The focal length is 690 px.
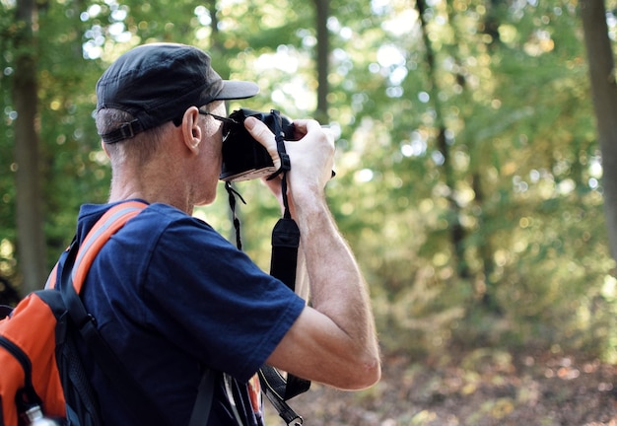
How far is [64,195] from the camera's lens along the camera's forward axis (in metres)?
8.79

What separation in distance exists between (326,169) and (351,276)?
0.38 meters

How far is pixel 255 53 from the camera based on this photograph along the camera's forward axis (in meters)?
13.4

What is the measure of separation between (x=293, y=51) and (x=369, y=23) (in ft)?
6.90

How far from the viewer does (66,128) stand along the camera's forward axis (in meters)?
8.62

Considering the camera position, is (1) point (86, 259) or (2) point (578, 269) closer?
(1) point (86, 259)

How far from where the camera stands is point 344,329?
57.9 inches

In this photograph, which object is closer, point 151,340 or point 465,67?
point 151,340

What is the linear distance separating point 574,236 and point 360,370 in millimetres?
9203

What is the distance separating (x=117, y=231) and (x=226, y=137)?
19.4 inches

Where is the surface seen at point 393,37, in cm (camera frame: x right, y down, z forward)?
(178, -365, 1436)

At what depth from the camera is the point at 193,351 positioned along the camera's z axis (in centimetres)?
145

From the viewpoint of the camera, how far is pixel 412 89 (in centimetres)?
1338

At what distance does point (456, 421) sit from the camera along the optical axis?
8352 mm

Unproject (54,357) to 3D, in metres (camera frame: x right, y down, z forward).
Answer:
(-0.53, 0.30, 1.43)

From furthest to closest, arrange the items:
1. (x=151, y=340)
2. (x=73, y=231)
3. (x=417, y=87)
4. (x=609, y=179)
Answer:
(x=417, y=87) > (x=73, y=231) > (x=609, y=179) > (x=151, y=340)

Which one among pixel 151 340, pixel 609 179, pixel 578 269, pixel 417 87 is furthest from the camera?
pixel 417 87

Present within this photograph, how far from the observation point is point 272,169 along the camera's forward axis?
1.92 metres

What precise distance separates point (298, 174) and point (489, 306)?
11483 mm

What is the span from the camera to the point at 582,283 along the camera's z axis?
1044 centimetres

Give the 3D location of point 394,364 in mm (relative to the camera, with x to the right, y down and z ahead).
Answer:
(1426, 2501, 11391)

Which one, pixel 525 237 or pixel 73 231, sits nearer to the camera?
pixel 73 231

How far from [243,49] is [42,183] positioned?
5.77 metres
